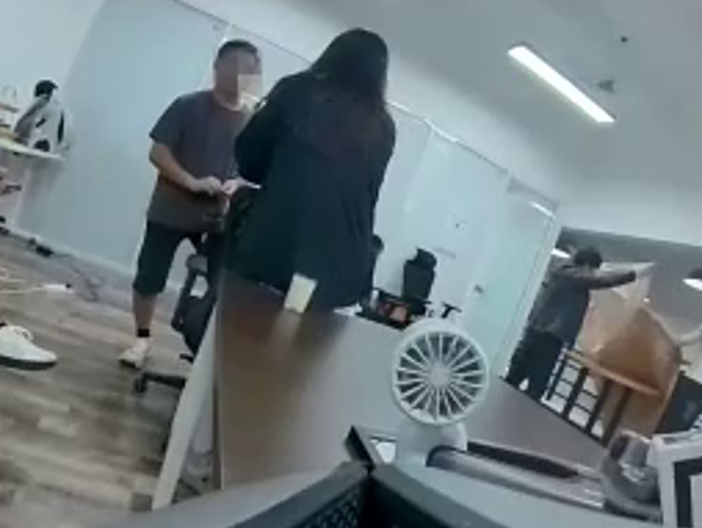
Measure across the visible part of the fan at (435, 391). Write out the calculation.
True size ~ 5.6 cm
Endpoints: (393, 391), (487, 391)
Size in pixels = 487 - 393 = 94 px
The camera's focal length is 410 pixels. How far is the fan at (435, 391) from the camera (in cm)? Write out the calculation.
Depth = focal length * true size / size in pixels = 410 * 5.6 / 94 = 24.4 cm
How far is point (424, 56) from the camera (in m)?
4.013
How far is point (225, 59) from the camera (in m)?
1.776
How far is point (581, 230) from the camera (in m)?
4.884
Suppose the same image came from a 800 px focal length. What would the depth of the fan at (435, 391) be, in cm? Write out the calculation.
Depth = focal length * true size / size in pixels = 800 * 5.6 / 94 = 47.7 cm
